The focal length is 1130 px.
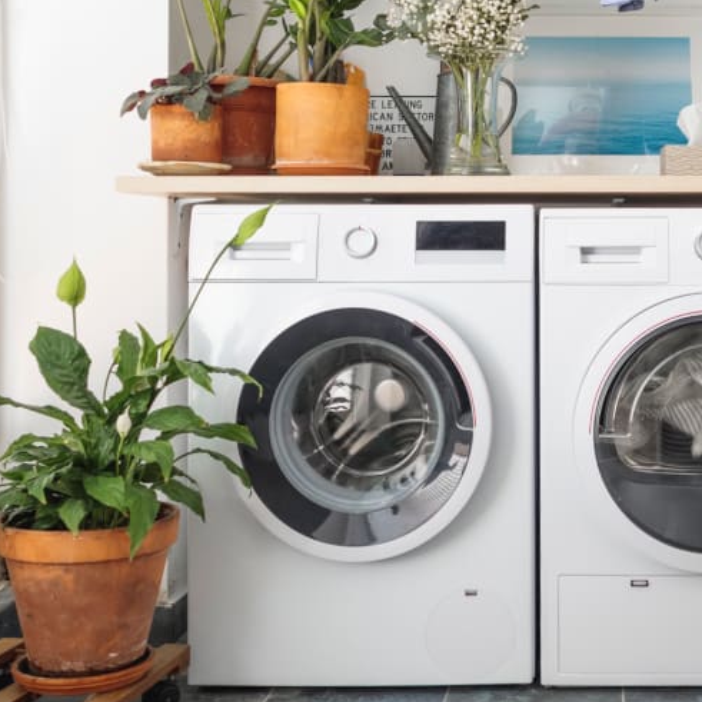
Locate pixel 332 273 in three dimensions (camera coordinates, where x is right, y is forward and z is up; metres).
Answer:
(-0.03, 2.11, 0.14)

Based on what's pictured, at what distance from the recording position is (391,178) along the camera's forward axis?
2107 millimetres

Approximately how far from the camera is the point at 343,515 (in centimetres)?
206

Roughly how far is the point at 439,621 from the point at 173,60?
132 cm

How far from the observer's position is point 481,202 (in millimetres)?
2288

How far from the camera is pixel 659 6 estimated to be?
273 cm

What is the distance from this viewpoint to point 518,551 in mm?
2103

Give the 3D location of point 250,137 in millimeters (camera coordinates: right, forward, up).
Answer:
(-206, 2334, 439)

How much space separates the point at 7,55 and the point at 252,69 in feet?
1.73

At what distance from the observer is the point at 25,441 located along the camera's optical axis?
191 centimetres

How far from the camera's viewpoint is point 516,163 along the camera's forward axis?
107 inches

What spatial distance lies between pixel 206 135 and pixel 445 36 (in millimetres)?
512

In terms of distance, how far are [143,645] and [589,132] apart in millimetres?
1569

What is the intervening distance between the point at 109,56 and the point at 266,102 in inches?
14.9

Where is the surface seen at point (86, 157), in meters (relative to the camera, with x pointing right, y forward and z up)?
(-0.57, 2.46, 0.42)

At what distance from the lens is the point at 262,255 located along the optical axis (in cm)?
213

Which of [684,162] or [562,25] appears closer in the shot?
[684,162]

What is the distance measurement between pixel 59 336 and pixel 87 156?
69 centimetres

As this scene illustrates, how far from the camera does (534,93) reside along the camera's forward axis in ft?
8.98

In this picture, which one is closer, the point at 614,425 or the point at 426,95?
the point at 614,425
